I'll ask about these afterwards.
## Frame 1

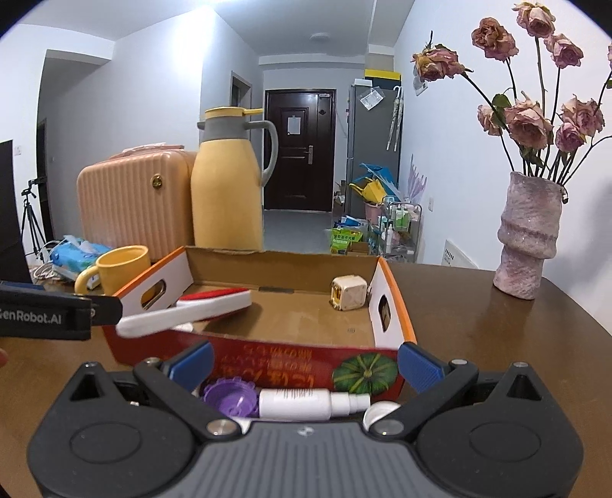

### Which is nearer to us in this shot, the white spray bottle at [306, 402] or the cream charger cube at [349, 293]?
The white spray bottle is the nearer one.

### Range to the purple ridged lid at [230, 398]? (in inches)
About 9.3 inches.

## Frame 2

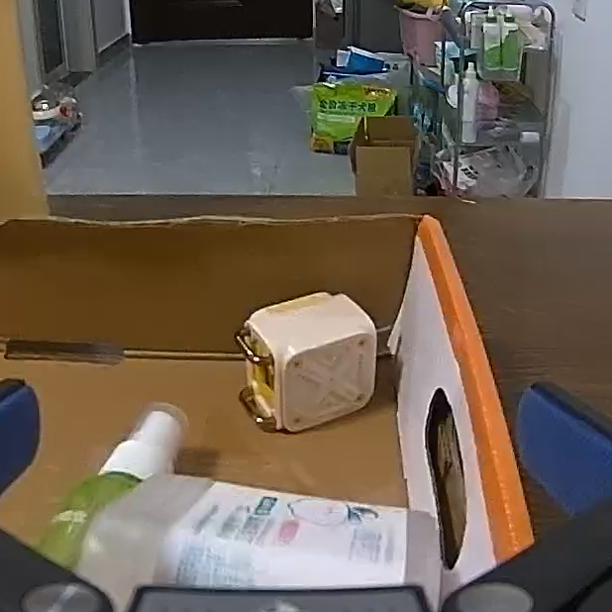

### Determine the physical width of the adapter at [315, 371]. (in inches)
Around 2.1 inches, I'd say.

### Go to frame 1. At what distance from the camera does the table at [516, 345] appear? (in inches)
Roughly 12.6 inches from the viewpoint.

